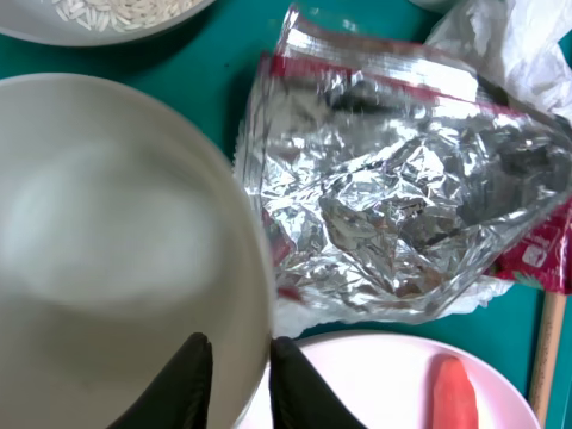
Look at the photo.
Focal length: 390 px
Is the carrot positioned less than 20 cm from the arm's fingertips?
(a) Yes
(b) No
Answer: a
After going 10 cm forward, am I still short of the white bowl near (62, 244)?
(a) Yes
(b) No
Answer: b
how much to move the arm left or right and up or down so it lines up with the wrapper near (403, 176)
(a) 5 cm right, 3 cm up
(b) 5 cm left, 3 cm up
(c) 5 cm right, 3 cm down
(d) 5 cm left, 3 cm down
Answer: a
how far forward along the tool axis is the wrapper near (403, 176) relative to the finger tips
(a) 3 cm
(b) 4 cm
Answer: b
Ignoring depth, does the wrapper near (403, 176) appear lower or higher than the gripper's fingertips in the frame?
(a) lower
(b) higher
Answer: b
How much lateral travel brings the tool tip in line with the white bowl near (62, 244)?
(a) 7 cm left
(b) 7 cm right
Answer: a
